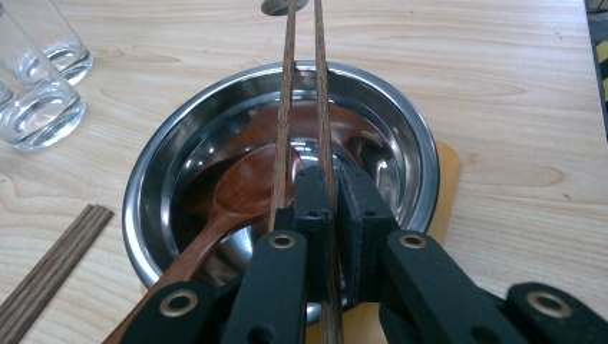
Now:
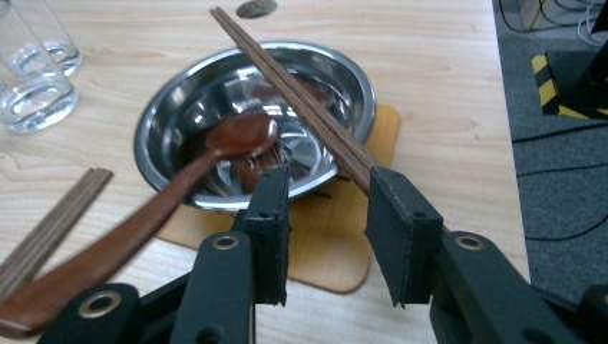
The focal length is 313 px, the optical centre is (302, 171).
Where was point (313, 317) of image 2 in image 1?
out of view
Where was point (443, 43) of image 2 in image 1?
[516, 55]
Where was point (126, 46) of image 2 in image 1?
[140, 47]
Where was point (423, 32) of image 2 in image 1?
[489, 38]
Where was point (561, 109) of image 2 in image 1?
out of view
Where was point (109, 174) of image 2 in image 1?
[109, 213]
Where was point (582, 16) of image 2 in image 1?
out of view
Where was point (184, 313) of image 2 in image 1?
on the gripper
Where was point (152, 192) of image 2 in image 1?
hidden
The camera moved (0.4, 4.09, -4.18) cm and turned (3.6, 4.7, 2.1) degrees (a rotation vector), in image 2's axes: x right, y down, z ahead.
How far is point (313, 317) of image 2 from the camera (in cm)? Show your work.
In image 1: out of view, so can't triangulate
Estimated depth: about 15.1 cm
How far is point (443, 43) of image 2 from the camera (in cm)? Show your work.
In image 1: (516, 55)
Lens distortion: small
Without the rotation = (516, 55) rotated by (-3.6, -4.7, -2.1) degrees = (473, 75)
Disparity in y = 75 - 43 = 32 px
Pixels from centre = 75 - 171 = -96 px
Depth = (focal length * move down - pixels from centre * move ahead) / disparity = (313 * 4.09 - (-96) * (-4.18)) / 32 = (1280.17 - 401.28) / 32 = 878.89 / 32 = 27.5 cm
